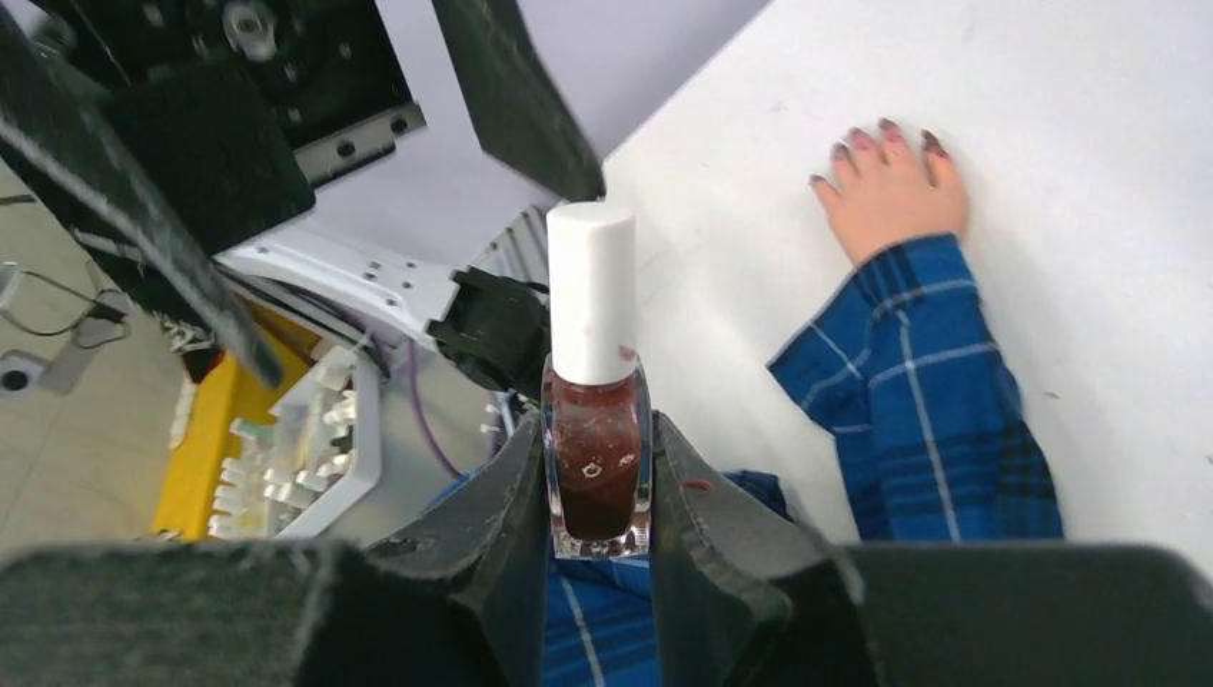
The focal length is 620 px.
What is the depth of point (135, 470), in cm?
238.7
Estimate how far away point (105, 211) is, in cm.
13.0
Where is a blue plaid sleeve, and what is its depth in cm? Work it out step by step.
Location: (890, 371)
Opposite edges: (837, 448), (1012, 377)
Span in the image = √((1012 − 837)² + (448 − 377)²) = 189 px
Physical span ≈ 10.6 cm
Distance from the camera = focal length × physical span / span in the image = 620 × 10.6 / 189 = 34.8 cm
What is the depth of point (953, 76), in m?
0.48
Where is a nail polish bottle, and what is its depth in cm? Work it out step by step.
Location: (595, 390)
Opposite edges: (542, 383), (644, 376)
Span in the image = √((644 − 542)² + (383 − 376)²) = 102 px
Physical span ≈ 2.0 cm
Distance from the camera = focal length × physical span / span in the image = 620 × 2.0 / 102 = 12.2 cm
